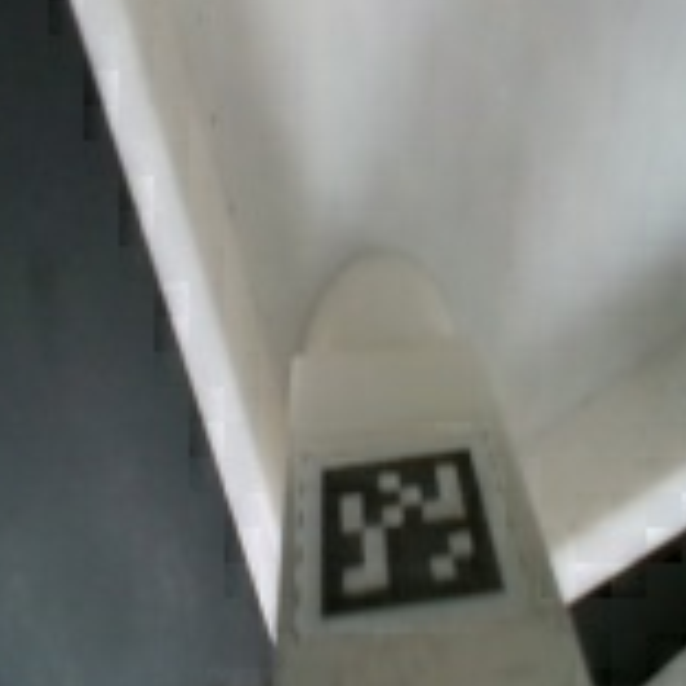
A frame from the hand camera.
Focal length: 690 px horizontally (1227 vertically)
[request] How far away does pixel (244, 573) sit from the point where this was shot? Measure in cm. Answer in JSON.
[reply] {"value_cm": 15.6}
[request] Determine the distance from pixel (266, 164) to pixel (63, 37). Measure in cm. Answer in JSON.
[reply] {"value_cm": 3.9}
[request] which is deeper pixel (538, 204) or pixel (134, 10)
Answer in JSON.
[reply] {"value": "pixel (538, 204)"}
